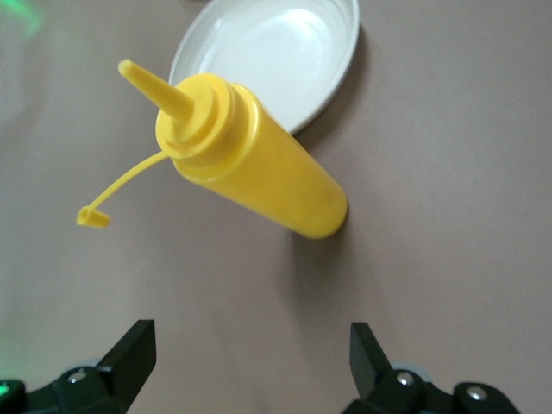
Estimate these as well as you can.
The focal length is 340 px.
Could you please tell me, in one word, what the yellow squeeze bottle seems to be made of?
Plastic

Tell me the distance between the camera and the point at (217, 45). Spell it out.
thirty-five centimetres

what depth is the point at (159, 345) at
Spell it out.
thirty-one centimetres

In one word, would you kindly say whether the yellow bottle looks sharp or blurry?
Sharp

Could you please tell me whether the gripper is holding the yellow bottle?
No, it isn't.

